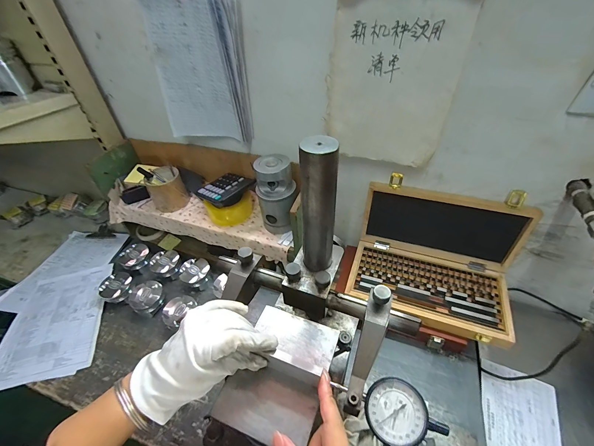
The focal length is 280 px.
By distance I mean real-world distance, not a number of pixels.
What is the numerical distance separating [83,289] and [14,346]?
17.2 cm

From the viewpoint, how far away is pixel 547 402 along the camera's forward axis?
1.928 feet

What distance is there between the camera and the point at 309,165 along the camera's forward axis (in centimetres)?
26.8

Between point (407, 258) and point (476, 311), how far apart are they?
7.17 inches

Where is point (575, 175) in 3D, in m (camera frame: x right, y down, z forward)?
(0.516, -0.088, 0.514)

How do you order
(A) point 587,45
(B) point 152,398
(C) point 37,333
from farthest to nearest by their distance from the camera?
1. (C) point 37,333
2. (A) point 587,45
3. (B) point 152,398

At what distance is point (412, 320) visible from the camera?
324 mm

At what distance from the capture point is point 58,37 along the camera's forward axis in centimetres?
62.7

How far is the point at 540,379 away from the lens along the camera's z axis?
24.59 inches

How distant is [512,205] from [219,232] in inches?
25.88

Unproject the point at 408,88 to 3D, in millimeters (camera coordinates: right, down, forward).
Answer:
(196, -237, 489)

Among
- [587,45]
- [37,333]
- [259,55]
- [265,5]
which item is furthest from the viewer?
[37,333]

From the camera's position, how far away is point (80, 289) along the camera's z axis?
2.498ft

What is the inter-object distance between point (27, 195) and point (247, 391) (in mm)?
1449

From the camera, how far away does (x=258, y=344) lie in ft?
0.927

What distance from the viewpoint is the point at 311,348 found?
32.4 cm

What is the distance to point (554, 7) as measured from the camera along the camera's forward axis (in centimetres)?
39.5

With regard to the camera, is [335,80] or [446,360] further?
[446,360]

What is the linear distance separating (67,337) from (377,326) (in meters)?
0.755

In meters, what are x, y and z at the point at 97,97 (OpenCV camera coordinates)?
(-0.527, -0.331, 0.733)

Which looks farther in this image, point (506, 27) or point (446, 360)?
point (446, 360)

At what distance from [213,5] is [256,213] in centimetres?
44.5

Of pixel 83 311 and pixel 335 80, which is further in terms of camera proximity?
pixel 83 311
